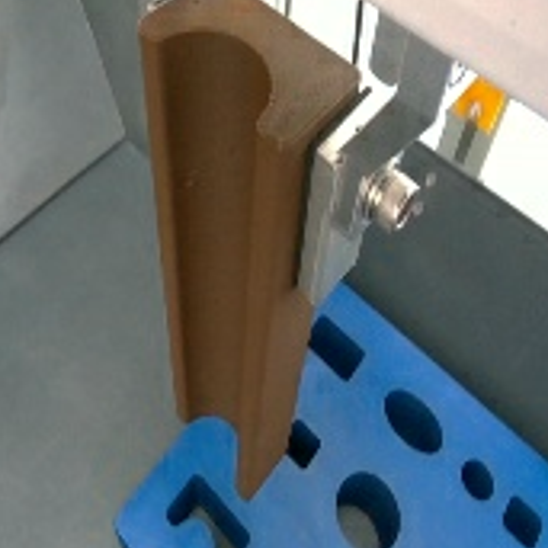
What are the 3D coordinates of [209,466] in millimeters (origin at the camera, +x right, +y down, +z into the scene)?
(-44, 100, 339)

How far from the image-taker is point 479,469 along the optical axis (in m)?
0.37

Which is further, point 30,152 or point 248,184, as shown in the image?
point 30,152

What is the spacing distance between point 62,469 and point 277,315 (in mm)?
309

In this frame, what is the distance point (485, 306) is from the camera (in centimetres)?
38.3

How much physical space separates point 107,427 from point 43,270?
0.477 feet

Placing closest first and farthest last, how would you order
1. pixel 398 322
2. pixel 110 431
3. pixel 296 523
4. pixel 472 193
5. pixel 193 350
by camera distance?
pixel 193 350, pixel 296 523, pixel 472 193, pixel 110 431, pixel 398 322

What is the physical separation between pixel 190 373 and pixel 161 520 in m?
0.15

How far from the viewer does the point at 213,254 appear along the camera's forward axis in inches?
6.44

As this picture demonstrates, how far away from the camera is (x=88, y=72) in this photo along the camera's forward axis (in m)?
0.53

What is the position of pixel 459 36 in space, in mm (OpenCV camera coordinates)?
(26, -25, 74)

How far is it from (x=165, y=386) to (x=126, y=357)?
0.134 ft

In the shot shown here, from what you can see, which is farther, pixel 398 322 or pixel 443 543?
pixel 398 322

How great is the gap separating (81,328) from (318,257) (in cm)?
36.8

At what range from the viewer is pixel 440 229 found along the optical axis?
0.38 meters

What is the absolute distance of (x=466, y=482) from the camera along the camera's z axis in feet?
1.25

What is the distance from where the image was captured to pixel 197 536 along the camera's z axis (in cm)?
31.6

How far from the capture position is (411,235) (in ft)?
1.31

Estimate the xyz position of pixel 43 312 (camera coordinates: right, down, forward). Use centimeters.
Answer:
(-21.2, 2.7, 44.1)

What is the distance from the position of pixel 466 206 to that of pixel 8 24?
44.6 centimetres

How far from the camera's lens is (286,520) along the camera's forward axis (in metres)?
0.33

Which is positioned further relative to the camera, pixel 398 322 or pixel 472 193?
pixel 398 322

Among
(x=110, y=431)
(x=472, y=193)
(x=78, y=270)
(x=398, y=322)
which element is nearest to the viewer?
(x=472, y=193)
